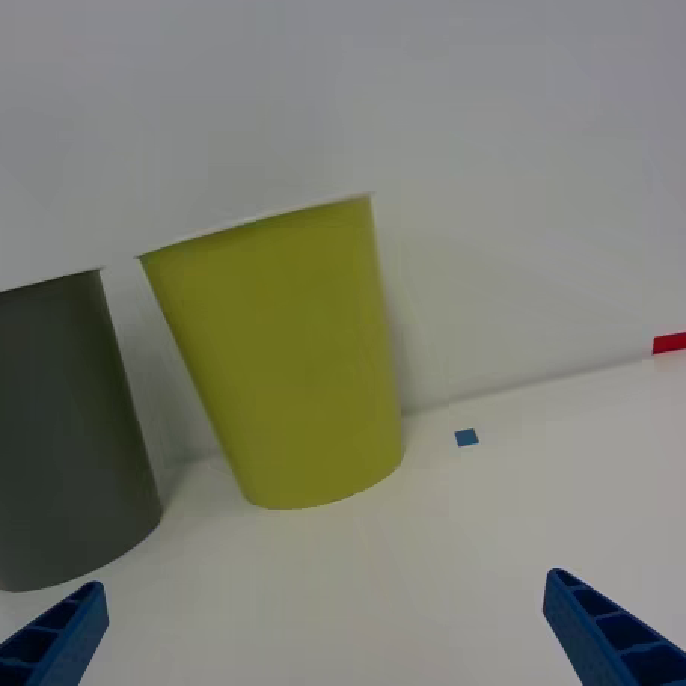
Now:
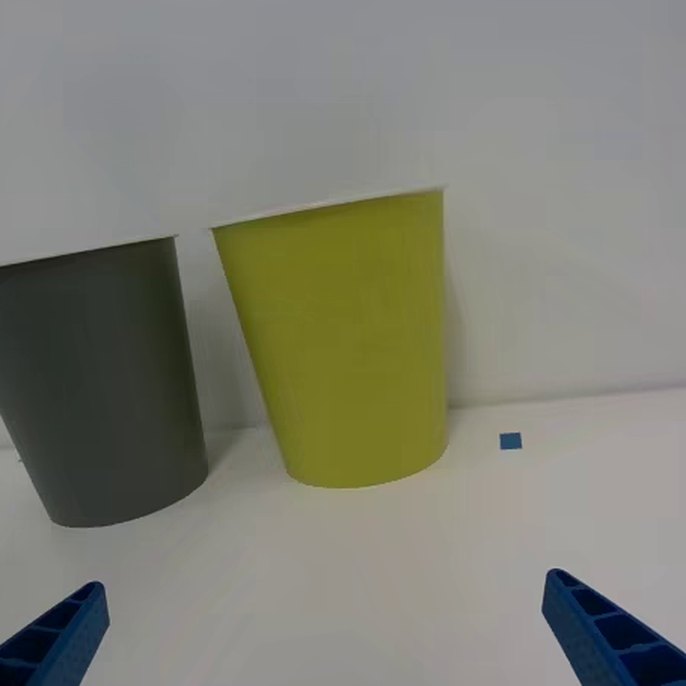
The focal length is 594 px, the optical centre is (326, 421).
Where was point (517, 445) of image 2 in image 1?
[474, 441]
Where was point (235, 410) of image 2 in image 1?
[183, 444]
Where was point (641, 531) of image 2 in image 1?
[610, 509]
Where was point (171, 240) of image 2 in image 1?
[96, 273]
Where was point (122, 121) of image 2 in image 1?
[29, 157]
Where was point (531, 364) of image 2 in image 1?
[474, 360]
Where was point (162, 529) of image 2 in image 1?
[121, 578]
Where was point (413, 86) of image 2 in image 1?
[326, 99]
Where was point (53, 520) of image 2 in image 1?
[0, 588]
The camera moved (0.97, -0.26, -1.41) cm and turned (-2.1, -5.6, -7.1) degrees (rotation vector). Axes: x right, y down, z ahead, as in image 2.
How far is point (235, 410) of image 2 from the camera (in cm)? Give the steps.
Match in image 1: (183, 444)
Lens distortion: small
Without the rotation = (183, 444) rotated by (2.1, 5.6, 7.1) degrees = (243, 408)
Parallax in x = 243 - 235 = 8 px, too small to triangulate
Depth ≈ 71.8 cm
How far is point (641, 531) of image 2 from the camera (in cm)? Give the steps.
Match in image 1: (610, 509)
Lens distortion: small
Without the rotation = (610, 509) rotated by (2.1, 5.6, 7.1) degrees = (670, 531)
Parallax in x = 670 - 641 = 29 px
Pixels from centre = 670 - 326 = 344 px
Depth = (focal length · move right - pixels from centre · move ahead) / parallax = (594 · 0.97 - 344 · (-1.41)) / 29 = (576.18 - (-485.04)) / 29 = 1061.22 / 29 = 36.6 cm
